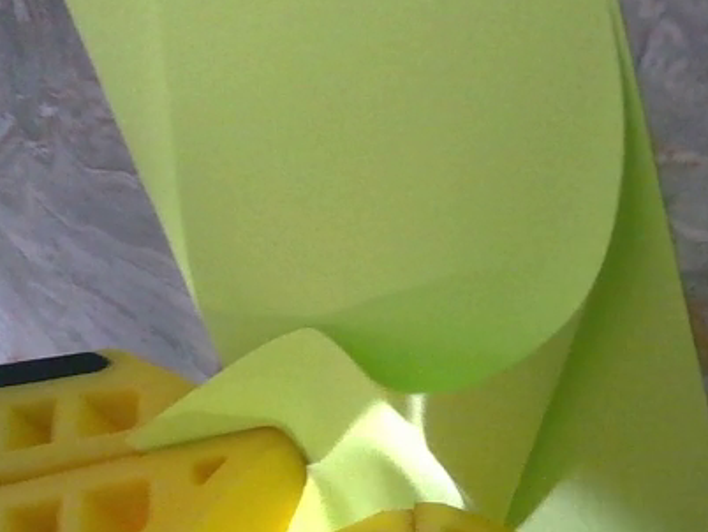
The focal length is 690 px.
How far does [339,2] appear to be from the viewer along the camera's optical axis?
0.252 feet

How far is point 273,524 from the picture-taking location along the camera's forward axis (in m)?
0.117

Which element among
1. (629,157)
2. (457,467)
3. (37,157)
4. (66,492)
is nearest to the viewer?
(629,157)

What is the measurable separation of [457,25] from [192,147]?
0.188 feet

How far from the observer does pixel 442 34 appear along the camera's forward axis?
0.222 feet

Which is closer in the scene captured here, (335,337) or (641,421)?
(641,421)

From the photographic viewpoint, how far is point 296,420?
111 mm

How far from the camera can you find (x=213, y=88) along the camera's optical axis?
101 mm

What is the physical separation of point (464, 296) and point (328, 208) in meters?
0.023

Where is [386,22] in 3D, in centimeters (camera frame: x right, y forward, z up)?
(0.3, 7.3, 2.6)

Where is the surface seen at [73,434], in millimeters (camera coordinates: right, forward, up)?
(-47, 117, -28)

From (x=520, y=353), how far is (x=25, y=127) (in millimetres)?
153

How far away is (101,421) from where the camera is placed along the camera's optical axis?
0.125 metres

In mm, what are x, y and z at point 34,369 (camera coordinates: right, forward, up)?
(-59, 130, -19)

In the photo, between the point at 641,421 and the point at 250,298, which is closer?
the point at 641,421

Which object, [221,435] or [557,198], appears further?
[221,435]

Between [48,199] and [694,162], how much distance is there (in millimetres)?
172

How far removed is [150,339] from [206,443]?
0.184ft

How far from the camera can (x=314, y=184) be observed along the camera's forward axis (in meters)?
0.091

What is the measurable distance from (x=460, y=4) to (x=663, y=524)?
0.055 metres

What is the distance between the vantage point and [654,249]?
5.9 centimetres

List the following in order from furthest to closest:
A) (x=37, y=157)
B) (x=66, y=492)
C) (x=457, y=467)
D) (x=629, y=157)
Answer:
(x=37, y=157)
(x=66, y=492)
(x=457, y=467)
(x=629, y=157)

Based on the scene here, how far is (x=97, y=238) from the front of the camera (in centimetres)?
16.8
